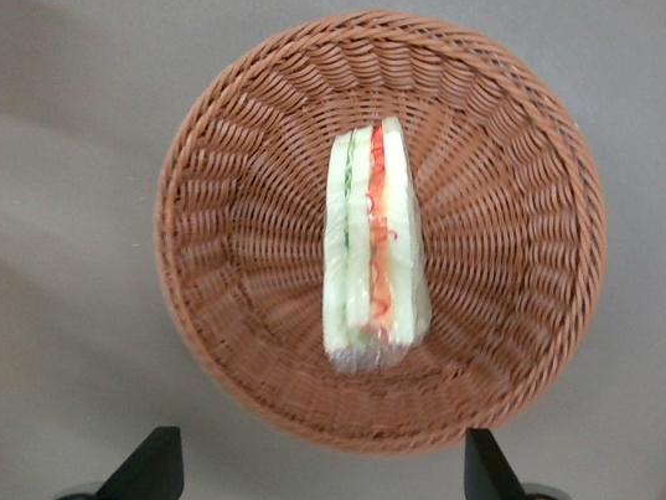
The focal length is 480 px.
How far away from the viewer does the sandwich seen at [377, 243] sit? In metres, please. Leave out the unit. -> 0.264
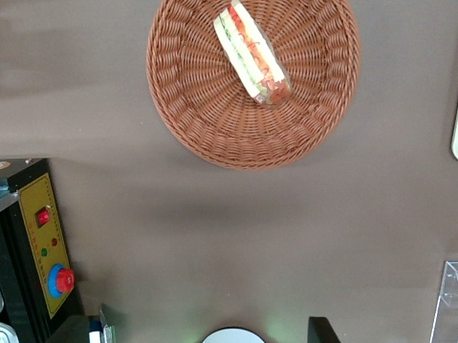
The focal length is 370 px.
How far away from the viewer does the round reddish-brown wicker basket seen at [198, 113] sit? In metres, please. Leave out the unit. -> 0.578
